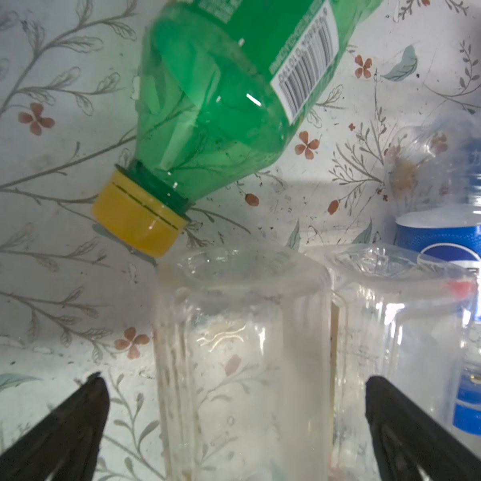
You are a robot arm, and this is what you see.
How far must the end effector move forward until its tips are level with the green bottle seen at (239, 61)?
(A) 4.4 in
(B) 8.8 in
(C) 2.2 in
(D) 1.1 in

D

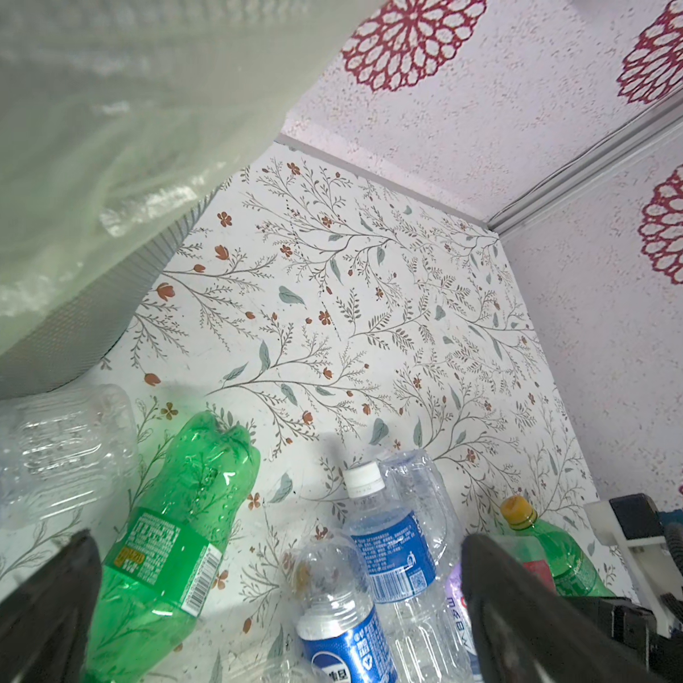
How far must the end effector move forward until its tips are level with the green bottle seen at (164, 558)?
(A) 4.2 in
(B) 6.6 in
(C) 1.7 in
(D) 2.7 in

D

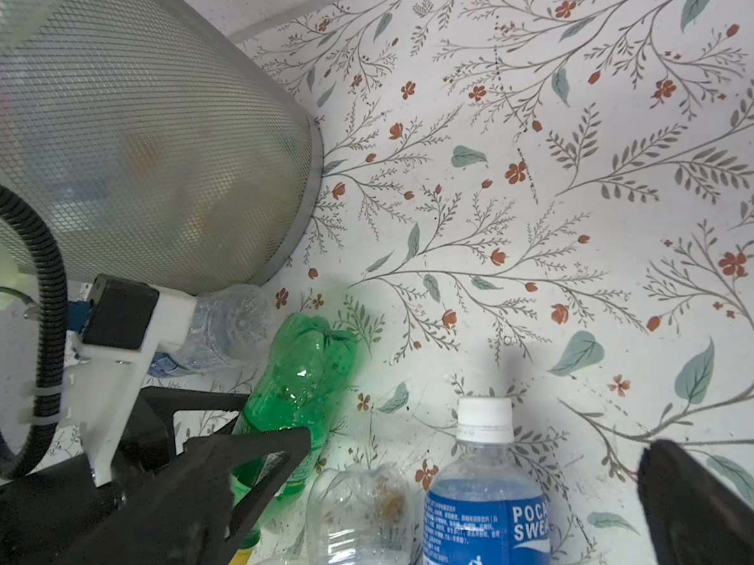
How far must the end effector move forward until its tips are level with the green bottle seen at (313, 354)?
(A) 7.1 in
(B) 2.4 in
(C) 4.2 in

A

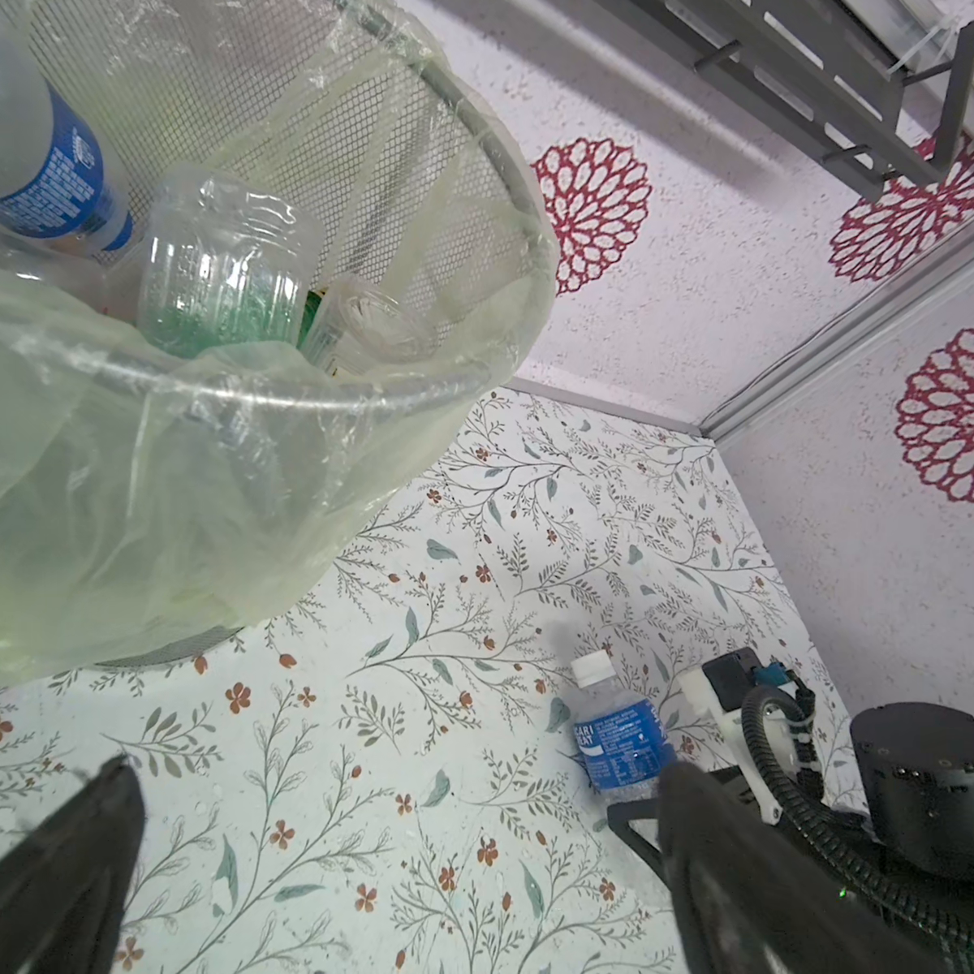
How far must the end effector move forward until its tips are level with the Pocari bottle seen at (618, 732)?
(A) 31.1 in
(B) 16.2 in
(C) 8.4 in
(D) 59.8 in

C

